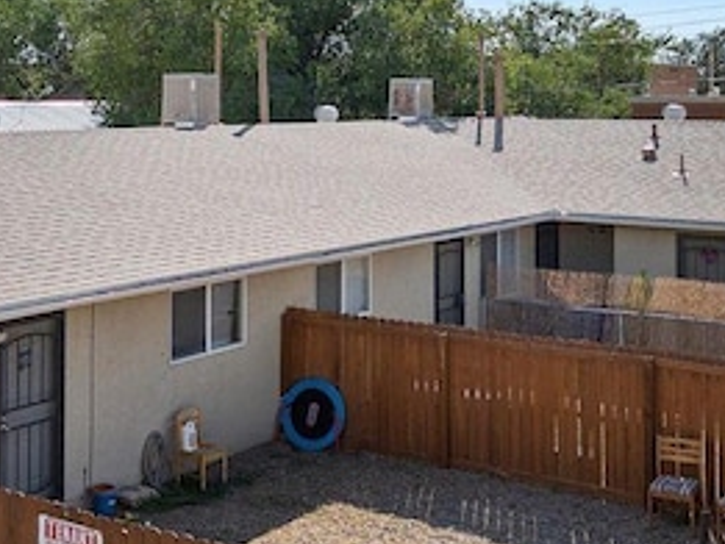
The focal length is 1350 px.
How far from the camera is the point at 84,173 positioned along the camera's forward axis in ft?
60.0

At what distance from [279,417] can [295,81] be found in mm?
31568

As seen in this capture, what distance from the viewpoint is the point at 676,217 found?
78.6ft

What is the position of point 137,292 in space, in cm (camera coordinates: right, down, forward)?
(-239, 22, 1422)

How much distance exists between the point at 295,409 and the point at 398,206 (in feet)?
15.9

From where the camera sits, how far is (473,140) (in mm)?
29420

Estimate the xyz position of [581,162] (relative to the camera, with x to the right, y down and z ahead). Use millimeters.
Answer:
(4343, -2183, 27592)

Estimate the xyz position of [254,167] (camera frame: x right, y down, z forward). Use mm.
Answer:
(-1746, -1675, 21690)

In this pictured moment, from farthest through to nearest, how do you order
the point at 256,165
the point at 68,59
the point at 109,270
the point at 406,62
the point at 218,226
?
the point at 68,59, the point at 406,62, the point at 256,165, the point at 218,226, the point at 109,270

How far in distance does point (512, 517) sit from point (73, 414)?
4.95 metres

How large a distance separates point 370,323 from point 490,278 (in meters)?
7.31

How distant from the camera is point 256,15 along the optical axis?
45399mm

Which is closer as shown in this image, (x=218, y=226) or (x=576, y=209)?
(x=218, y=226)

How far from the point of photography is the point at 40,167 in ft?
58.4

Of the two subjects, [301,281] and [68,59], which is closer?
[301,281]

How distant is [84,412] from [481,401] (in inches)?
195

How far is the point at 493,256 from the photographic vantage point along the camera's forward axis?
24.8m

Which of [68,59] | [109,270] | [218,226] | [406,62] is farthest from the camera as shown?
[68,59]

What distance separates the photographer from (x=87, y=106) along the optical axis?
162ft

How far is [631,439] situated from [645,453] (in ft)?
0.70

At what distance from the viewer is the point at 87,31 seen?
158 feet

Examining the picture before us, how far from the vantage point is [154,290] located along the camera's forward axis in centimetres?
1446

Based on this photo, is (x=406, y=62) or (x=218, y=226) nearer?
(x=218, y=226)
